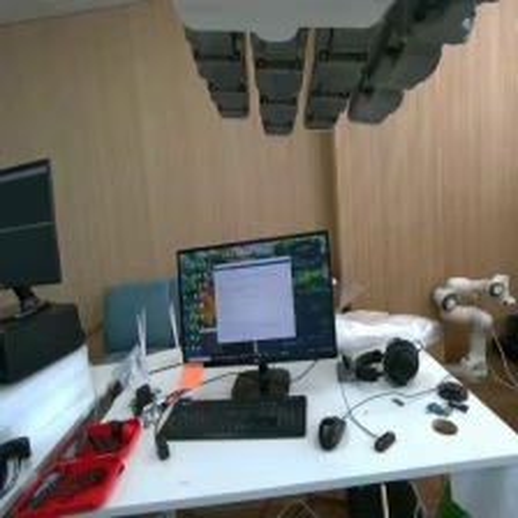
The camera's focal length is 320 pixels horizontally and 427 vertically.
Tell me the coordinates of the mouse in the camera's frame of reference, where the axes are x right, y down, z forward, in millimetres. [184, 346, 835]
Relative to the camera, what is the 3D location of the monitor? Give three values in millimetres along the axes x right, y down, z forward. [0, 121, 1108]
